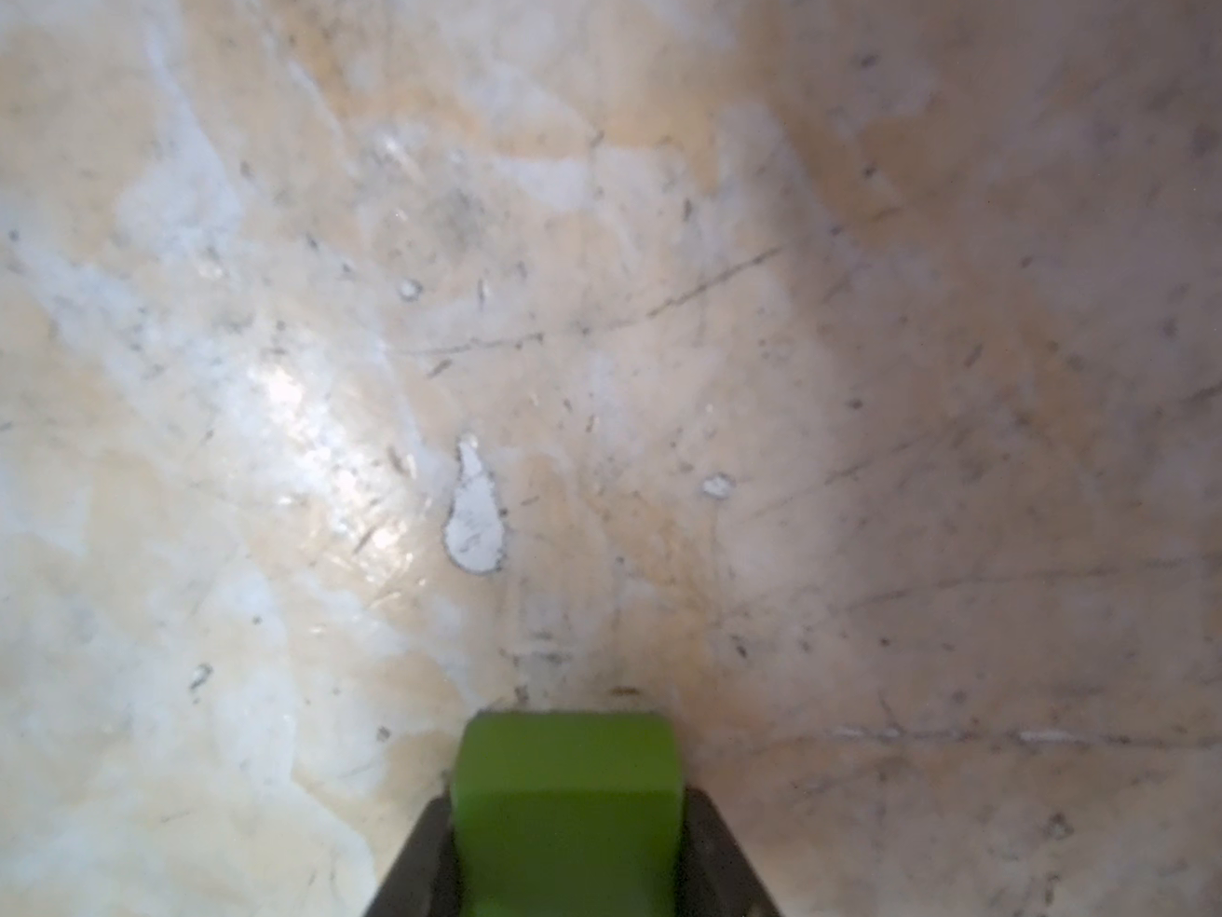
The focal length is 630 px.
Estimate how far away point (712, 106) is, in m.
0.074
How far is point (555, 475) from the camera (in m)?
0.085
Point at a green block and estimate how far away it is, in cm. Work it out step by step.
Pixel: (564, 784)
Edges: (455, 845), (678, 845)
Apparent span = 678 - 455 = 223 px
Real span: about 3.0 cm
Depth = focal length * real span / apparent span = 630 * 3.0 / 223 = 8.5 cm
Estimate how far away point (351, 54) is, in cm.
7.3
